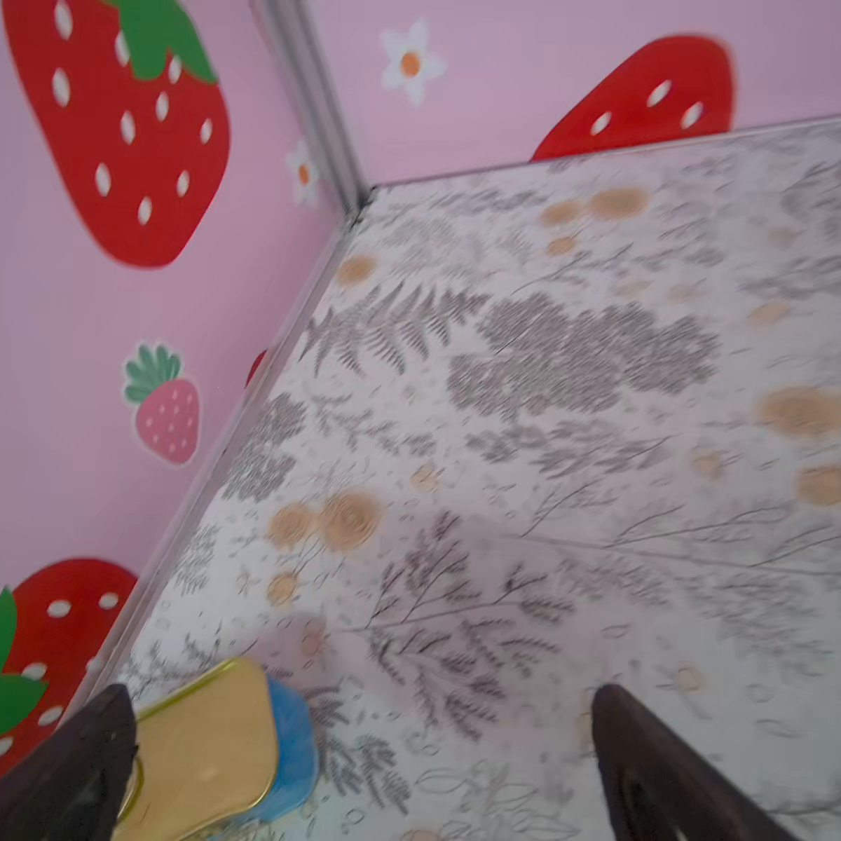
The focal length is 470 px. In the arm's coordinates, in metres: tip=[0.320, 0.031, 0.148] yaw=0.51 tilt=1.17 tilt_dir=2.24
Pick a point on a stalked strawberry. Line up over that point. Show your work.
Stalked strawberry: pixel (118, 77)
Spot straight below the gripper: (477, 775)
Gap right in the picture ~ -0.163 m
Gap up in the picture ~ 0.368 m
Picture right, in the arm's axes = (cos(yaw), sin(yaw)) = (cos(0.51), sin(0.51)) = (0.873, 0.488)
Picture up, in the arm's axes = (-sin(yaw), cos(yaw)) = (-0.488, 0.873)
Move = gap right * picture right + gap up * picture up = -0.163 * (0.873, 0.488) + 0.368 * (-0.488, 0.873) = (-0.322, 0.242) m
New position = tip + move = (0.320, 0.031) + (-0.322, 0.242) = (-0.002, 0.273) m
Distance to move = sqrt((-0.322)**2 + 0.242**2) = 0.403 m
Lined up already (within 0.02 m)? 0.403 >= 0.02, so no
